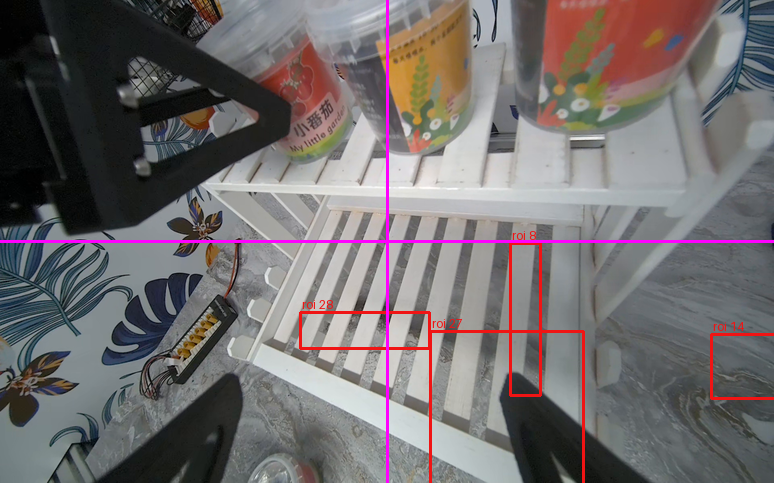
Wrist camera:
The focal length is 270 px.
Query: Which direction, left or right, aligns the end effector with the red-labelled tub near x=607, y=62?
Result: right
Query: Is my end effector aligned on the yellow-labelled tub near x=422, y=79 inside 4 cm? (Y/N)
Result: N
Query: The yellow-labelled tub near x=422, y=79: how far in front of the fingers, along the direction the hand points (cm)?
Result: 5.8 cm
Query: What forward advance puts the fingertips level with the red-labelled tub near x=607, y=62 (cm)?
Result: 3.5 cm
